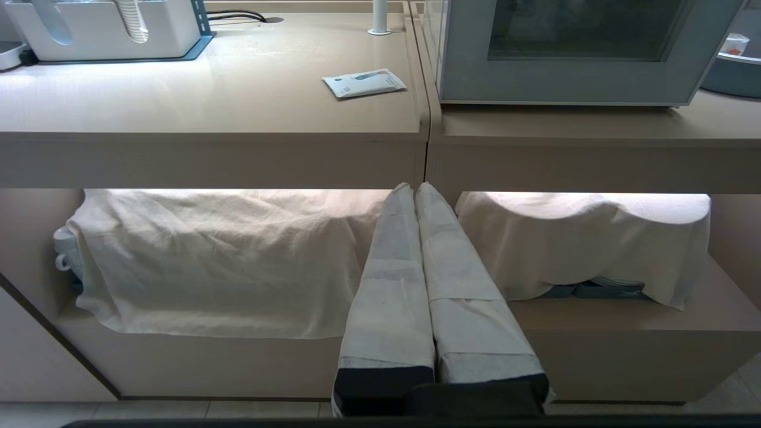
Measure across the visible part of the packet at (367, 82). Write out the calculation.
Actual size: about 12.1 cm
Edge pixels: (331, 88), (399, 78)
Apparent size = sqrt((399 - 331)^2 + (88 - 78)^2) = 69 px
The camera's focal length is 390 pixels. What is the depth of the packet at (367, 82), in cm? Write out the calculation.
Distance = focal length * actual size / apparent size = 390 * 12.1 / 69 = 68.4 cm
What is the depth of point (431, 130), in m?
0.54
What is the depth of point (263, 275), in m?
0.87
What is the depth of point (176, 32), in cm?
74.3
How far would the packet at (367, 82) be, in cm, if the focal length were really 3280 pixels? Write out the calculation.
Distance = focal length * actual size / apparent size = 3280 * 12.1 / 69 = 575.2 cm
